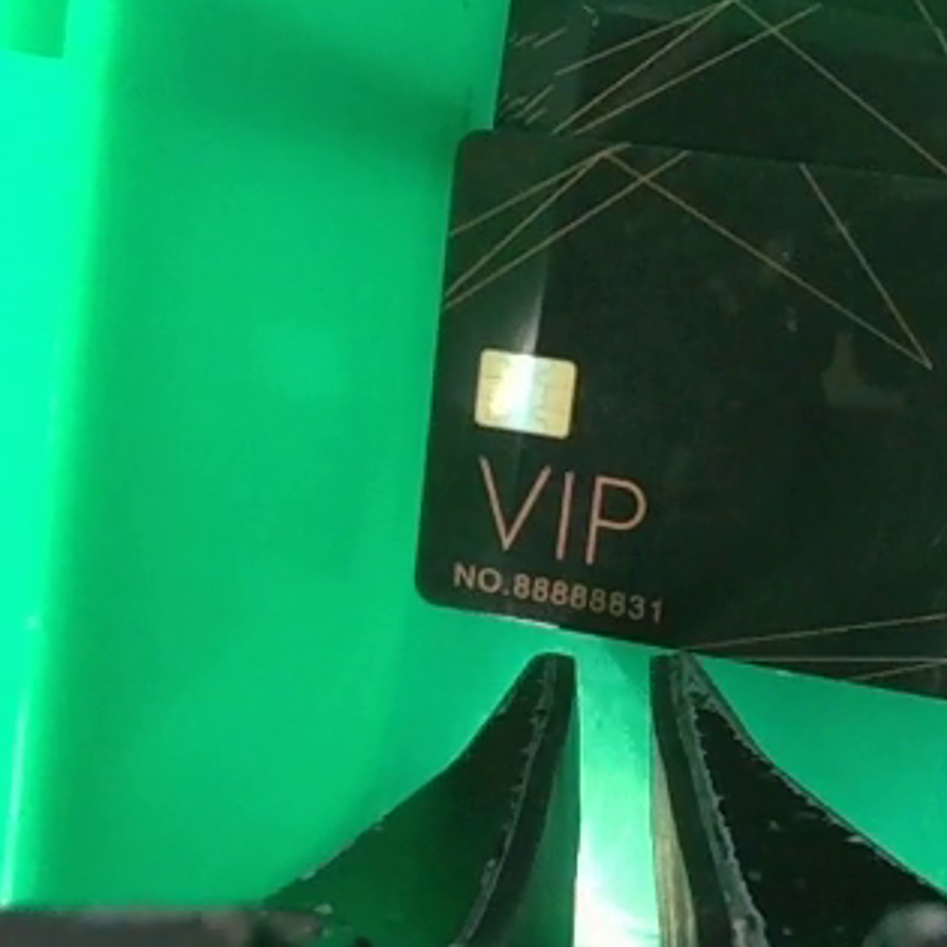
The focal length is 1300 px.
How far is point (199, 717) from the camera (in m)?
0.120
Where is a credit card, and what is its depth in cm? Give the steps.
Position in the image: (831, 437)
Opposite edges: (796, 672), (868, 172)
Size in the image = √((868 - 796)² + (672 - 172)²) = 505 px
Physical size ≈ 5.4 cm
Depth = focal length × physical size / size in the image = 1300 × 5.4 / 505 = 13.9 cm
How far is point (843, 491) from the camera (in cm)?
13.9
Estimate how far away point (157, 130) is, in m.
0.098
